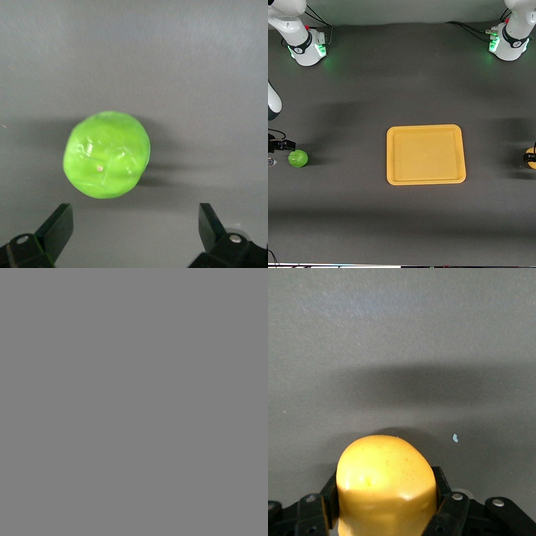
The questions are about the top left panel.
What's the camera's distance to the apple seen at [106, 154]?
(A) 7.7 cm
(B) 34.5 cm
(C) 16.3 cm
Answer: (C) 16.3 cm
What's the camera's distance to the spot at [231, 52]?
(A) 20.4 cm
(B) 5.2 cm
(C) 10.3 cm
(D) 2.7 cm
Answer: (A) 20.4 cm
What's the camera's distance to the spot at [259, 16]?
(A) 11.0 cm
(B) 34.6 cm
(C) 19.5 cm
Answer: (C) 19.5 cm
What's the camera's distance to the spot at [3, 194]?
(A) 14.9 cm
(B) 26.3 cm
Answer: (B) 26.3 cm
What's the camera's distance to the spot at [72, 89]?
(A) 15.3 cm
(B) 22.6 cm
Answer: (B) 22.6 cm
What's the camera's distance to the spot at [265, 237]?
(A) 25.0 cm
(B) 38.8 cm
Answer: (A) 25.0 cm
